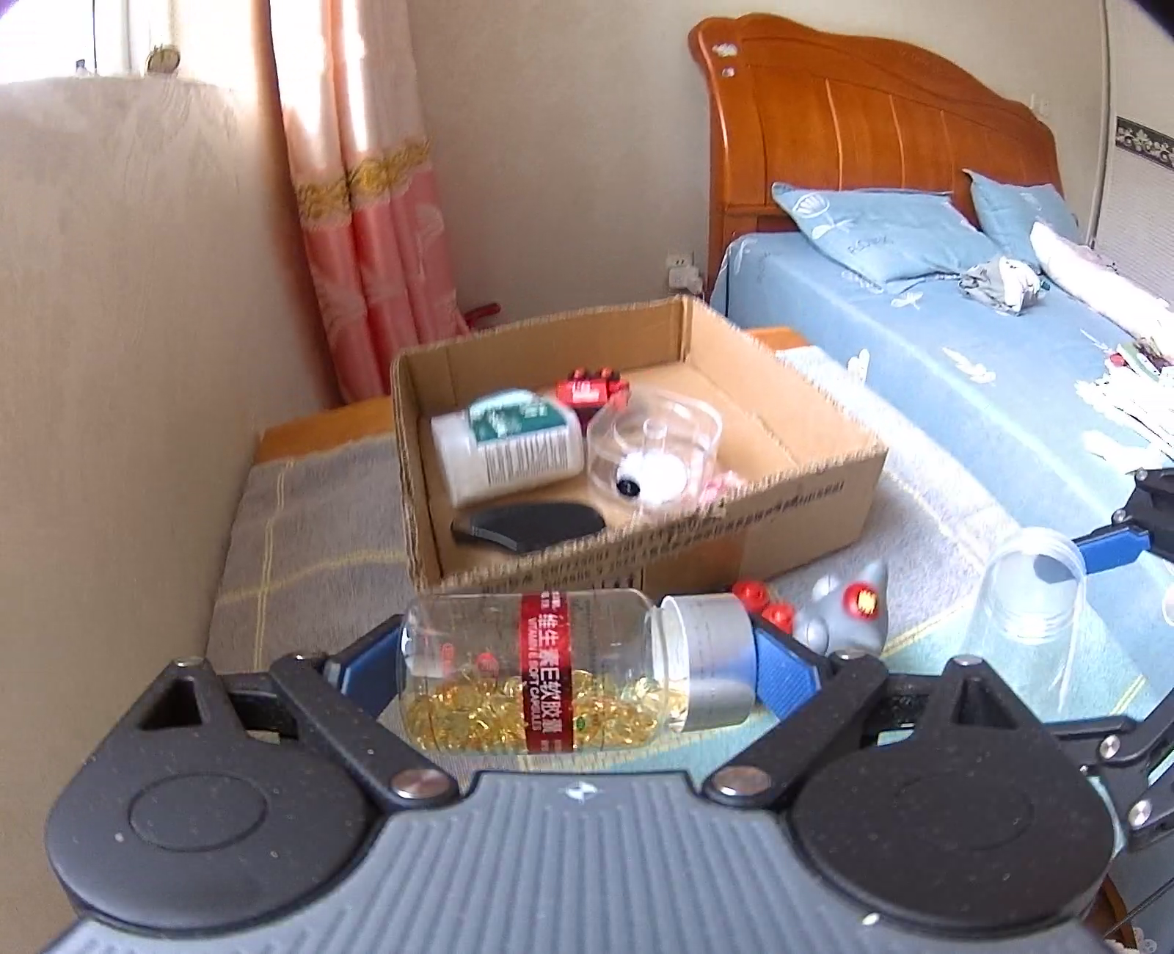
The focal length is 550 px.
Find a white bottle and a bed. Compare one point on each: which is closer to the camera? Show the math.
White bottle: at (507, 445), depth ≈ 30.7 cm
Bed: at (954, 353), depth ≈ 75.1 cm
Depths: 30.7 < 75.1
Answer: white bottle
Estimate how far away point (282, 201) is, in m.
0.58
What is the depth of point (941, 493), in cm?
34.4
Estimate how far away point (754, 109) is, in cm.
107.2
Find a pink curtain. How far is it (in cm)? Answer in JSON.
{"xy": [367, 221], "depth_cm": 59.6}
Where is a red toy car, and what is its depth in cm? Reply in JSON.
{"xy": [591, 390], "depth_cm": 38.8}
